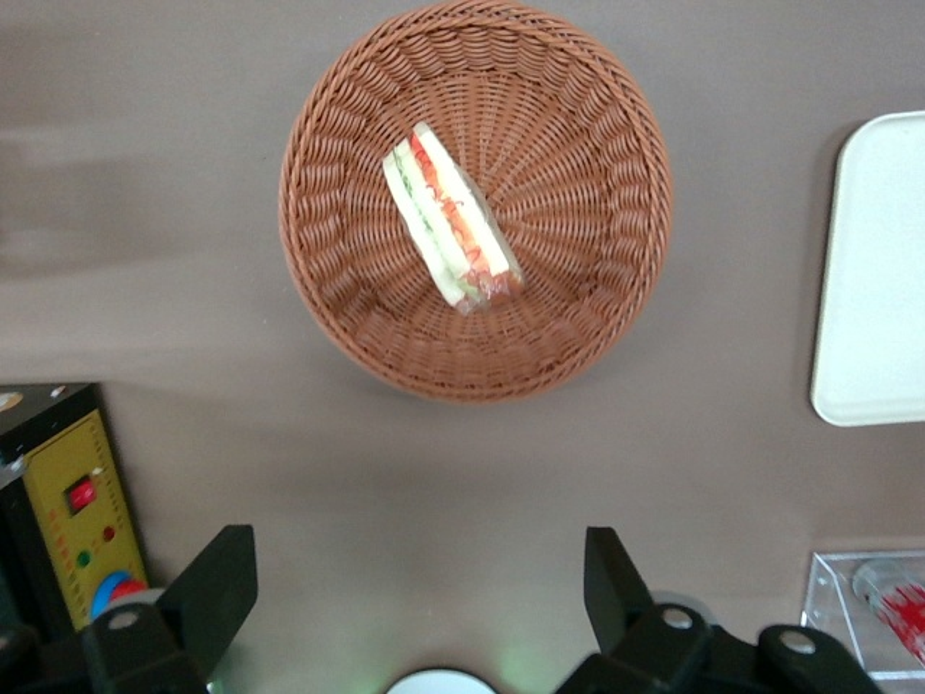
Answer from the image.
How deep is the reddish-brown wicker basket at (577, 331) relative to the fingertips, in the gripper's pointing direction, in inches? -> The fingertips would draw level with the reddish-brown wicker basket at (577, 331) after a forward move of 12.0 inches.
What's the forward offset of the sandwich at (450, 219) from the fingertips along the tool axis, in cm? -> In the gripper's forward direction, the gap from the tips to the sandwich at (450, 219) measures 23.1 centimetres.
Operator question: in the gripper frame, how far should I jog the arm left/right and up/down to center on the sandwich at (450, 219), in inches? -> Aligning the claw with the sandwich at (450, 219) in the gripper frame takes 0.1 inches to the right and 4.2 inches up.
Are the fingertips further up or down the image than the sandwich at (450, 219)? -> The fingertips are further down in the image.
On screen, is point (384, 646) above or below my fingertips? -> In the photo, point (384, 646) is below the fingertips.
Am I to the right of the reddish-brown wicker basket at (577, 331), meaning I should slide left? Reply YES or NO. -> NO.
